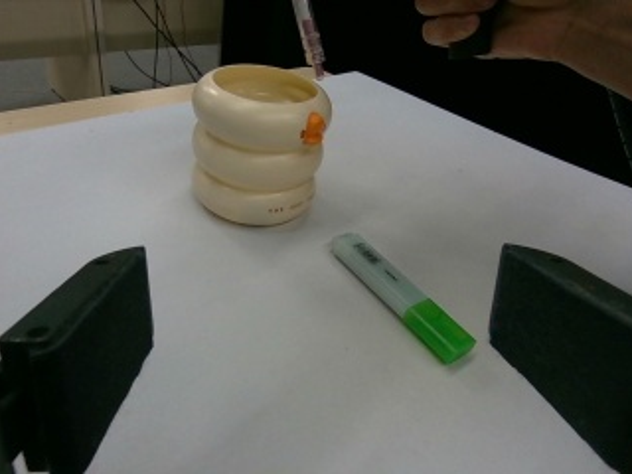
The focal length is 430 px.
the spot at 553,344 vs the spot at 253,76 farther: the spot at 253,76
farthest of the spot at 247,101 and the spot at 145,111: the spot at 145,111
deeper of the spot at 74,70 and the spot at 24,76: the spot at 24,76
spatial distance the spot at 376,295 to the spot at 145,111: 0.333 metres
